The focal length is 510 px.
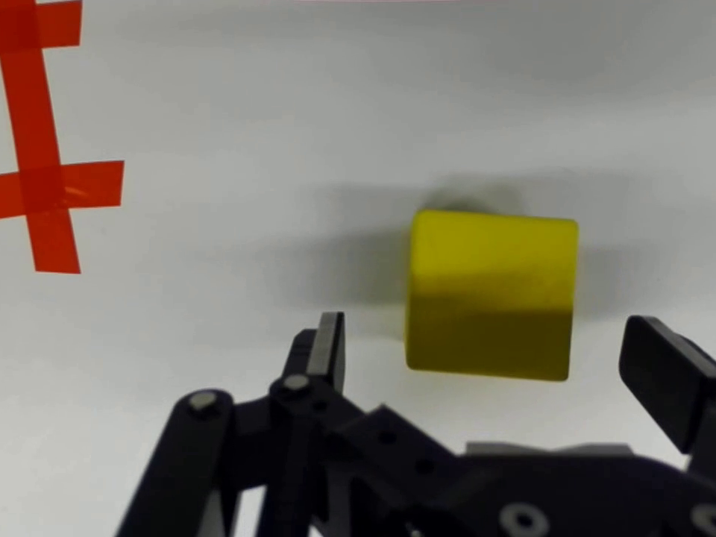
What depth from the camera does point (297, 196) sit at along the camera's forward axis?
0.21m

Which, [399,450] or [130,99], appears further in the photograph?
[130,99]

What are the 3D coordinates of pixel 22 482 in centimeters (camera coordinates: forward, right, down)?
(21.9, -13.9, 8.9)

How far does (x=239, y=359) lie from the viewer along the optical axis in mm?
211

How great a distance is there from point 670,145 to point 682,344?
10.2 cm

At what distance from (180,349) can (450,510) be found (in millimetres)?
166

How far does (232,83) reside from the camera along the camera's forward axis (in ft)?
0.69

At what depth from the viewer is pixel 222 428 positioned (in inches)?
3.91

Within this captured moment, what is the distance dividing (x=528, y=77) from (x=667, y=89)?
55 mm

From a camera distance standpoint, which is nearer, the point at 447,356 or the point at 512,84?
the point at 447,356

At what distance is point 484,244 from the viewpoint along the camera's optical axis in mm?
154

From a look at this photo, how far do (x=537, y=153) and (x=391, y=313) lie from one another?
8.7 centimetres

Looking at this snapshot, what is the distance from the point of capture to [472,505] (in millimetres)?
72

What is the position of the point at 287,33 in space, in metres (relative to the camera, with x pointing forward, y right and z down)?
(0.207, -0.028, -0.095)

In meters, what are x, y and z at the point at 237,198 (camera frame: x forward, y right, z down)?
(0.210, -0.049, -0.029)

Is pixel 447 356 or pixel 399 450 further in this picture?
pixel 447 356

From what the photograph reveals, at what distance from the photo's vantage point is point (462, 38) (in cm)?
20.2

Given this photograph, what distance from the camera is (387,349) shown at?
20.7 cm

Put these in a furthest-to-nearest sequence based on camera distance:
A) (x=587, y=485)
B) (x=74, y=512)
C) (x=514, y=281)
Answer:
(x=74, y=512) > (x=514, y=281) > (x=587, y=485)

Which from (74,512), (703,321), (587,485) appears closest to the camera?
(587,485)

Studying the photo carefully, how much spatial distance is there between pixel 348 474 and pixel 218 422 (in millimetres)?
28

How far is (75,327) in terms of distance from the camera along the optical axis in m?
0.22

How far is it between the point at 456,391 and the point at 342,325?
0.07 metres
